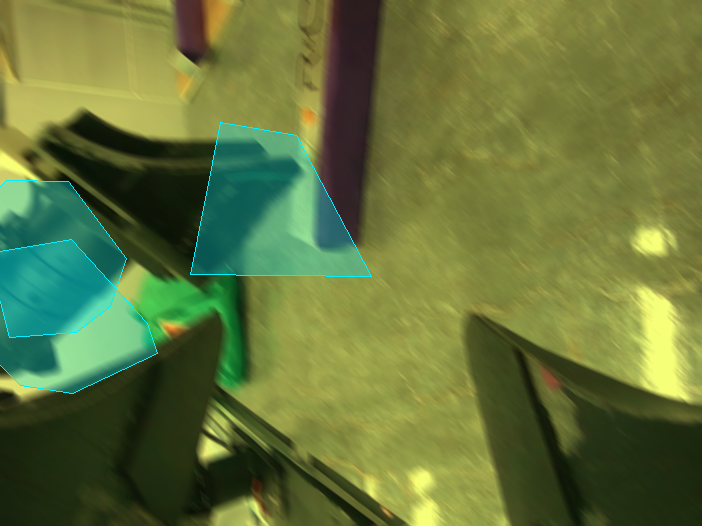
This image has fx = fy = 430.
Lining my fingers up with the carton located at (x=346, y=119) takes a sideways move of 0.1 cm right.
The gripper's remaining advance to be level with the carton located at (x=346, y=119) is 18.8 cm.
